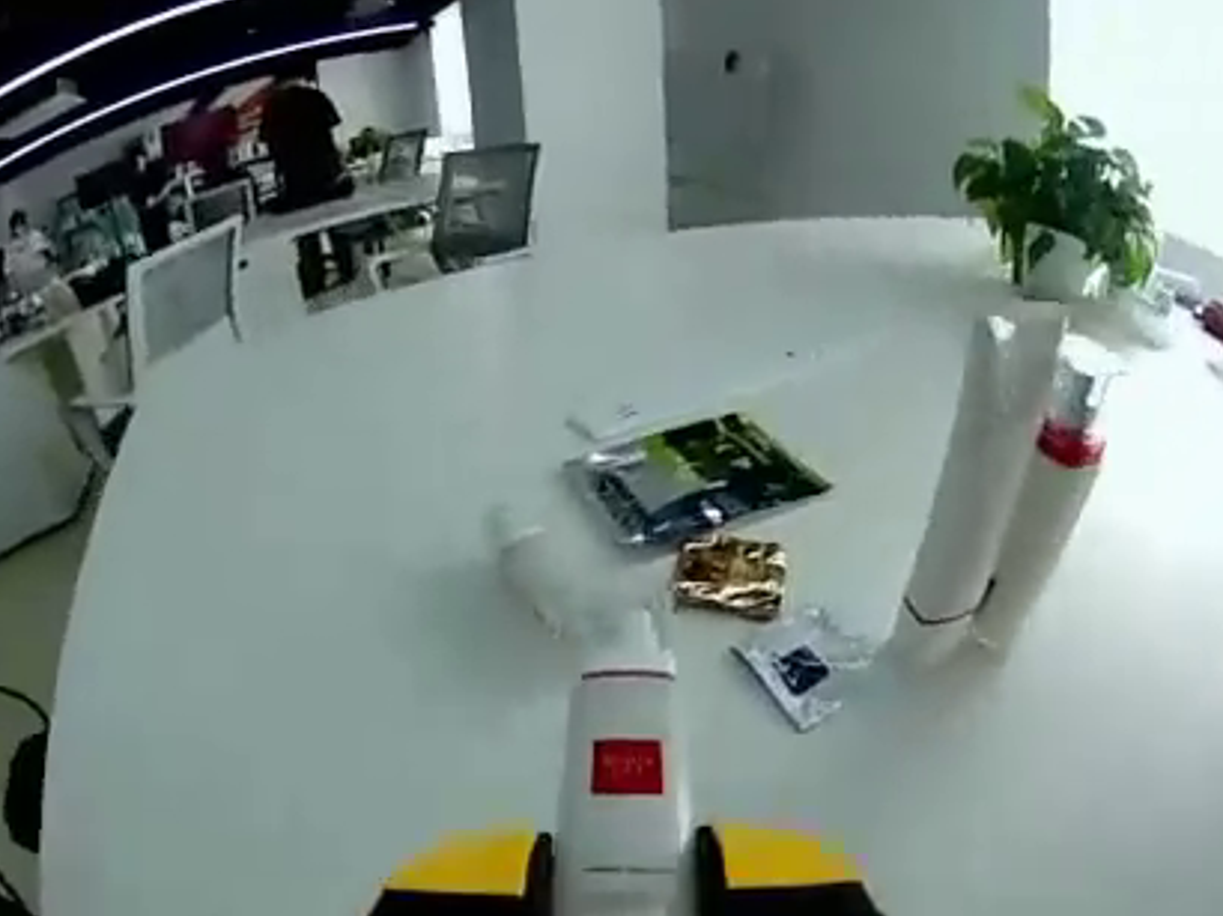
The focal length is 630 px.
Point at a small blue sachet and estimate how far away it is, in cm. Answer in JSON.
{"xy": [791, 669], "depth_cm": 29.6}
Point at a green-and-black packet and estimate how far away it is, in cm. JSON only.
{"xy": [696, 469], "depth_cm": 43.4}
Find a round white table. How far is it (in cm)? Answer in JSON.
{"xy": [314, 604], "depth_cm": 36.3}
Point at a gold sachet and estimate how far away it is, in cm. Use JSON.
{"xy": [732, 571], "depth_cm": 35.5}
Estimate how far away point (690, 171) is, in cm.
330.0
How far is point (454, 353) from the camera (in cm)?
65.3
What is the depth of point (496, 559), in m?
0.385
